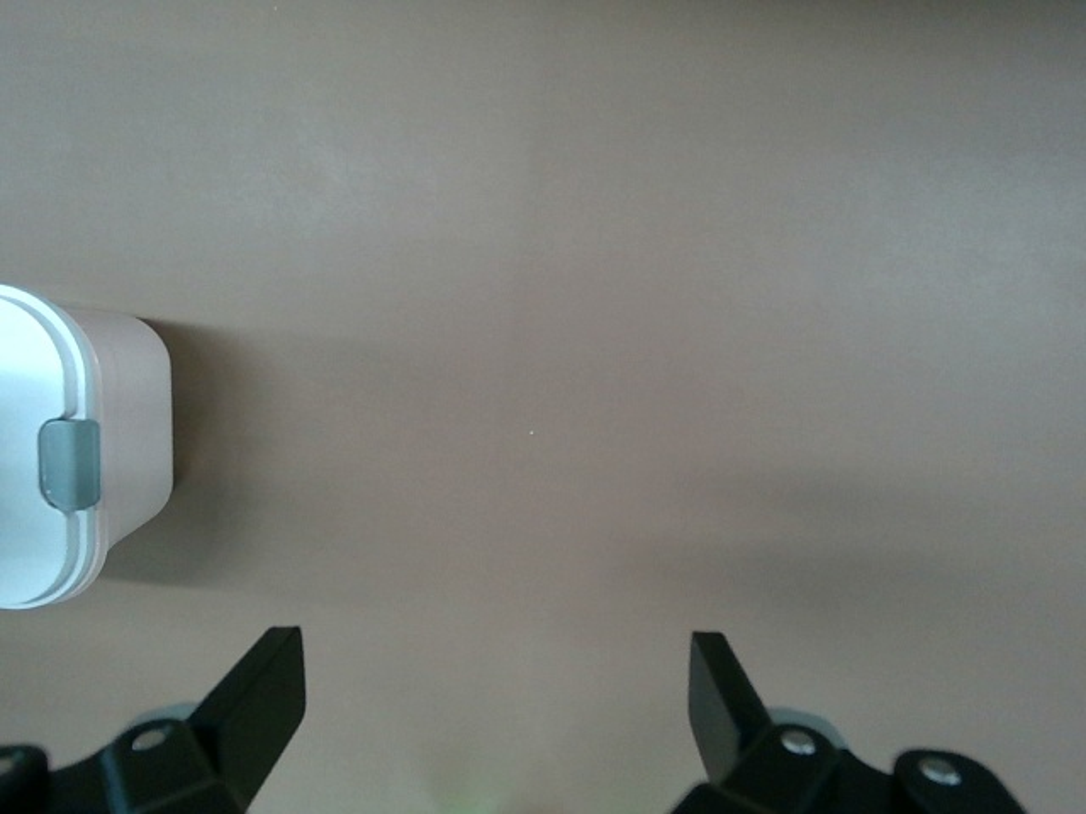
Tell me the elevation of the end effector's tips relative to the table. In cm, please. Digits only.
44

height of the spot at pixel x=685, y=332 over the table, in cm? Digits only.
0

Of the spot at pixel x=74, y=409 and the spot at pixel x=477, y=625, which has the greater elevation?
spot at pixel x=74, y=409

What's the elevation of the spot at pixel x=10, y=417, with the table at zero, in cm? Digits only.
16

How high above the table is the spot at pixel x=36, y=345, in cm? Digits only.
15

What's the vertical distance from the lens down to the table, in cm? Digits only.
59

